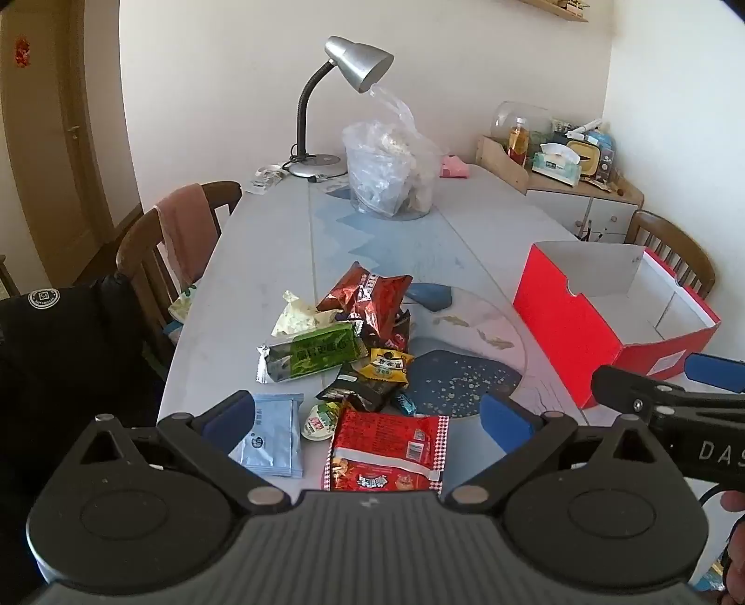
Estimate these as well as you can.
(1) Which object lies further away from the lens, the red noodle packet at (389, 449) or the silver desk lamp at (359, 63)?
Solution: The silver desk lamp
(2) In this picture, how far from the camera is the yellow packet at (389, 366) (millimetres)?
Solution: 372 millimetres
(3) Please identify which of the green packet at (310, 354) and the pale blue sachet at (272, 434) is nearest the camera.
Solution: The pale blue sachet
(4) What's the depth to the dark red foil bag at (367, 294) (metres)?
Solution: 0.391 metres
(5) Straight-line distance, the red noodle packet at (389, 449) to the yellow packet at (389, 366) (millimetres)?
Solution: 103 millimetres
